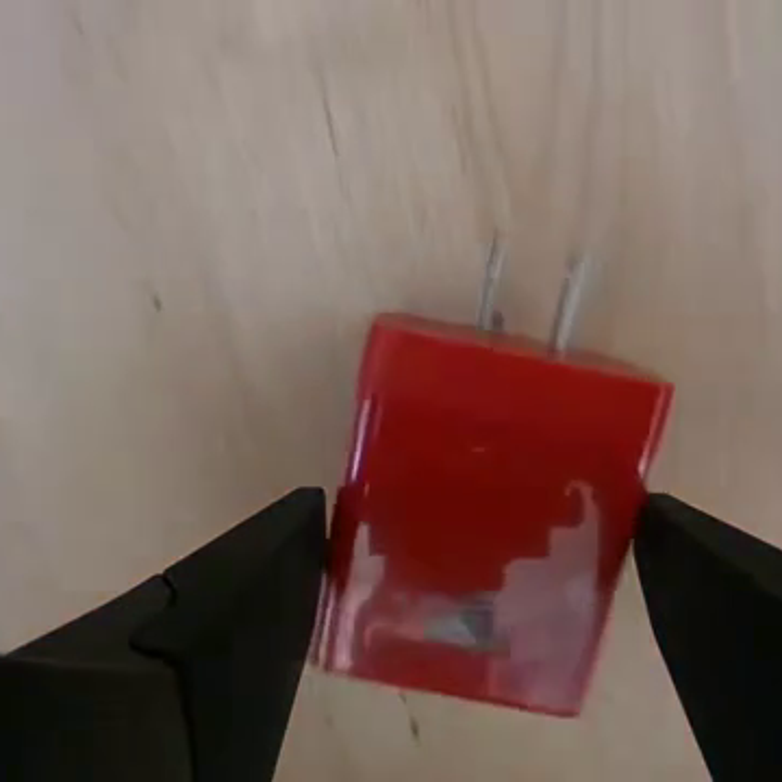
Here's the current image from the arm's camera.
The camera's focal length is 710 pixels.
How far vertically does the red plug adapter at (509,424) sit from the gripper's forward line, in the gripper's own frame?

up 0.7 inches

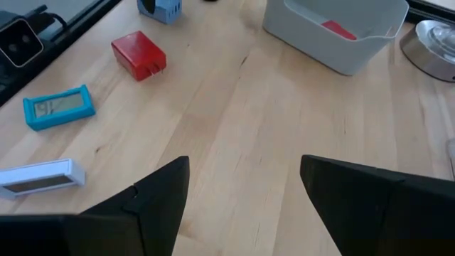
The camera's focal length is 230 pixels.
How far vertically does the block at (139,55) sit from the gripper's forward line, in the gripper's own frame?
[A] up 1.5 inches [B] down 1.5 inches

A

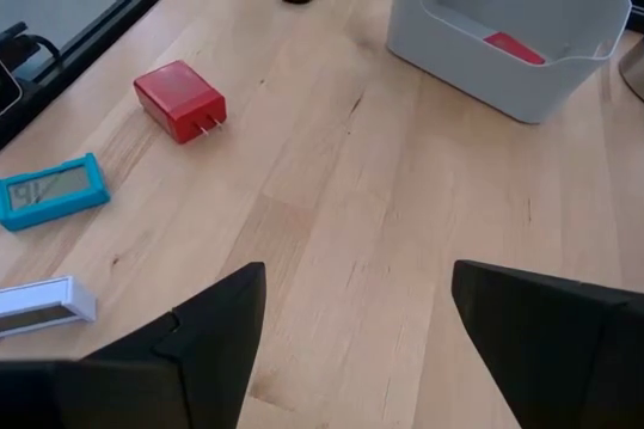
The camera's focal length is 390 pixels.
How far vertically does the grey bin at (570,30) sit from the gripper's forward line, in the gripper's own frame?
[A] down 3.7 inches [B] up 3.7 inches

B

